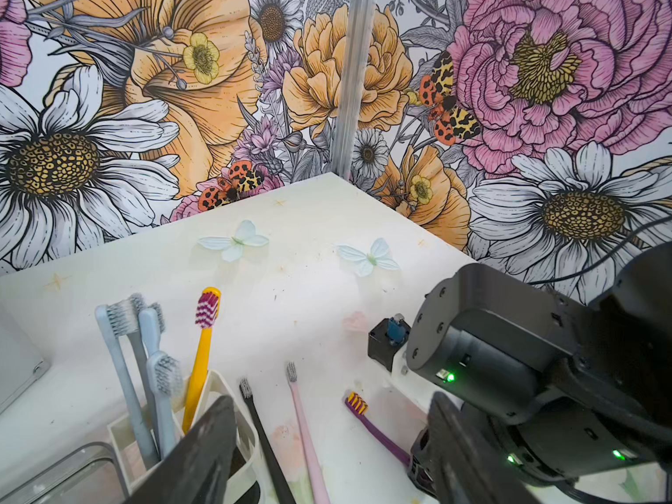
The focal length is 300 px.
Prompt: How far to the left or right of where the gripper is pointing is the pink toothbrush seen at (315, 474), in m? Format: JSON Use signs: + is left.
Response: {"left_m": 0.018}

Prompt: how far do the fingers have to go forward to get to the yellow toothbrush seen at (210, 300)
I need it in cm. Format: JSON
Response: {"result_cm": 9.9}

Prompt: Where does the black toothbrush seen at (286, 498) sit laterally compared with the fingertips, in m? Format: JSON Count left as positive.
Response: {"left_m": 0.043}

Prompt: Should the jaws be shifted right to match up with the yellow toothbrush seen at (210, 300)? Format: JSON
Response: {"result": false}

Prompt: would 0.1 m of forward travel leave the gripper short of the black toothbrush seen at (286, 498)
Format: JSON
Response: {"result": false}

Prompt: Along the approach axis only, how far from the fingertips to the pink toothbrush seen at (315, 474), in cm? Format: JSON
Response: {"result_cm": 9.6}

